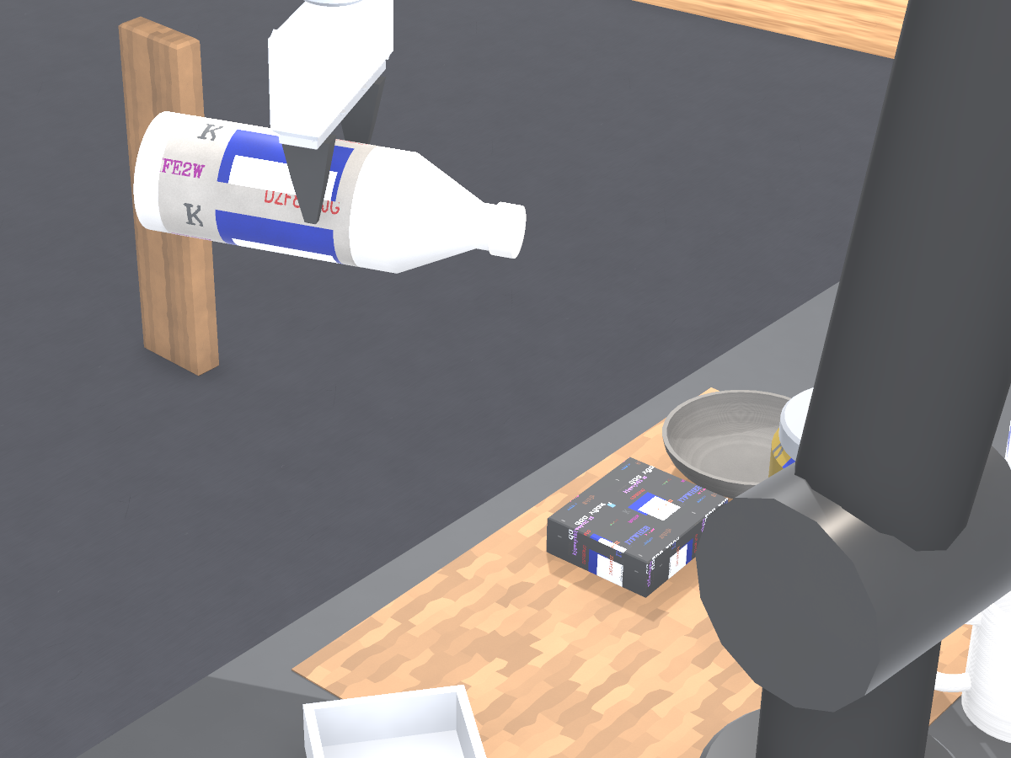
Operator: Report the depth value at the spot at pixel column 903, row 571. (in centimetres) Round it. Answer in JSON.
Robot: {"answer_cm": 100}
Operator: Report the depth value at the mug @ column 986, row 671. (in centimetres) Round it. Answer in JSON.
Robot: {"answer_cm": 121}
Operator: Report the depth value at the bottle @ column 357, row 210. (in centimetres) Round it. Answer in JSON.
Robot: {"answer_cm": 123}
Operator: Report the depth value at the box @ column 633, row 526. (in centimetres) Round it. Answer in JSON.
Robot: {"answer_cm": 134}
